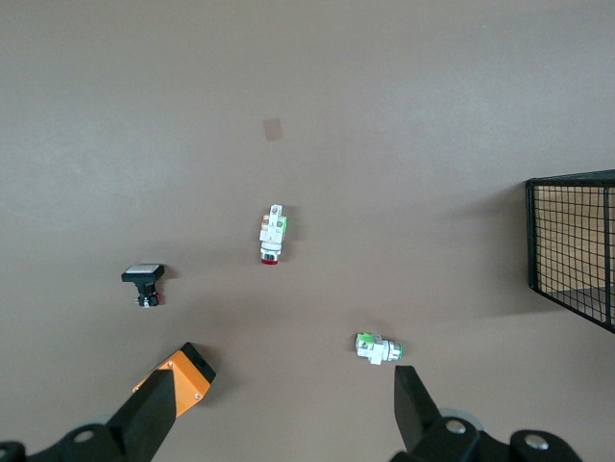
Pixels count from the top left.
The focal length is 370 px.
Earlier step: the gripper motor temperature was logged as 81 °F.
Estimate the camera's range to the spot at (489,194). In inches, please. Roughly is fine.
20 in
which one closer to camera, the spot at (325,101) or the spot at (206,404)?
the spot at (325,101)
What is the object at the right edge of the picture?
It is a black wire mesh basket or container.
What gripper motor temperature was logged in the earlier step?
The logged gripper motor temperature was 81 °F.
In this picture, how far from the camera is the spot at (583,86)? In inches, please. Roughly is fine.
19 in
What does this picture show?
A few small parts lie on a plain greyish surface, with a black wire mesh container at the right and black and orange gripper parts at the bottom.
Estimate depth: the red button at pixel (271,236). In inches, please. Roughly is fine.
20 in
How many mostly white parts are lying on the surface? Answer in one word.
Two
